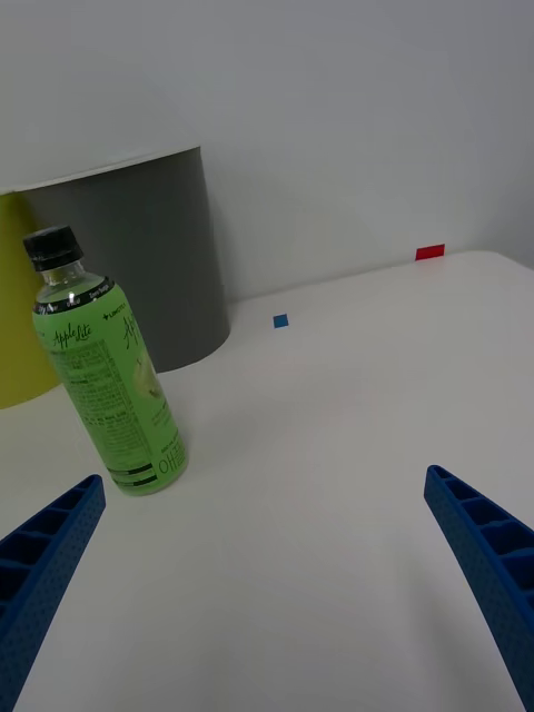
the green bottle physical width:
61 millimeters
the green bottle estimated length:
206 millimeters
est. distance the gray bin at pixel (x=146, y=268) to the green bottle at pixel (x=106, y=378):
193 millimeters
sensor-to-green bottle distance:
294 millimeters
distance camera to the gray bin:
453 millimeters
